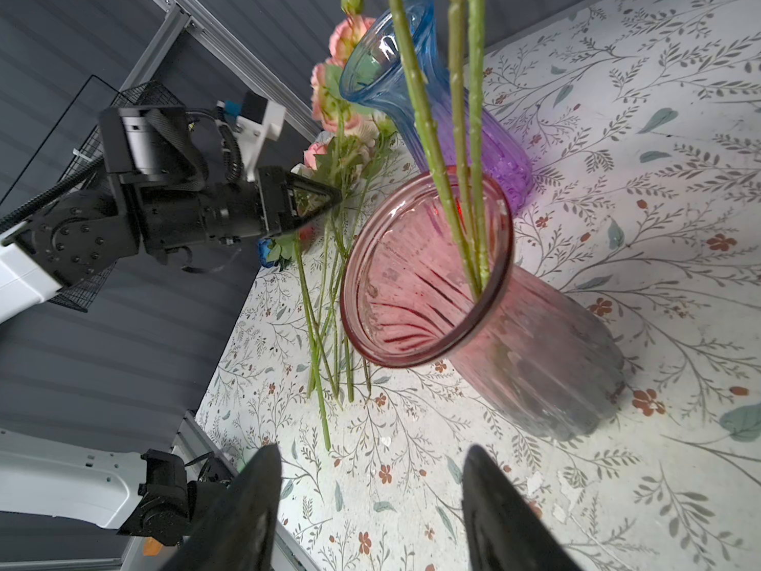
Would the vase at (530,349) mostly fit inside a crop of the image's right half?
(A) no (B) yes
(B)
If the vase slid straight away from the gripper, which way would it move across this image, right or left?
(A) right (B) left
(A)
